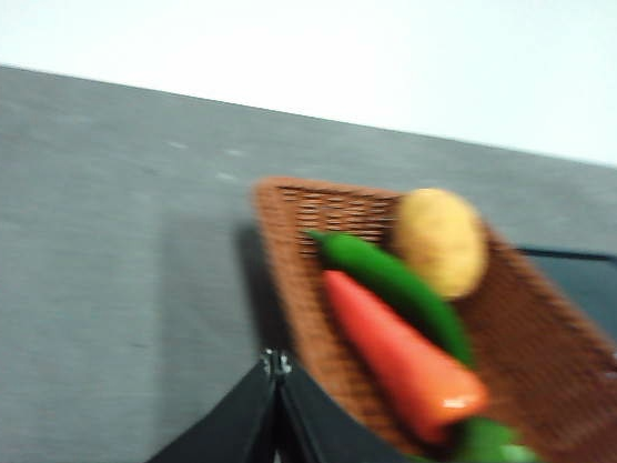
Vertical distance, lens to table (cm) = 20.9
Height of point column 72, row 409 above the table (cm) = 0.0
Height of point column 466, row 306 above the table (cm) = 1.8
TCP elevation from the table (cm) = 11.7
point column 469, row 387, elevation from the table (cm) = 5.0
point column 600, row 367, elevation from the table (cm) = 5.1
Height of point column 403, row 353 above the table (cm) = 3.9
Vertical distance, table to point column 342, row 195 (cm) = 5.4
